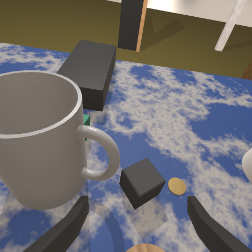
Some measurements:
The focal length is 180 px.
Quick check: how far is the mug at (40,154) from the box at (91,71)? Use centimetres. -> Approx. 21.1 cm
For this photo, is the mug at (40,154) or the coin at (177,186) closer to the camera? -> The mug
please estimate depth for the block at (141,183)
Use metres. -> Approx. 0.179 m
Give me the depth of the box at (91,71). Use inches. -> Approx. 12.0 in
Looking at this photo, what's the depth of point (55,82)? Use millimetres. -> Approx. 166 mm
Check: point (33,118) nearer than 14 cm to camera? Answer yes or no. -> No
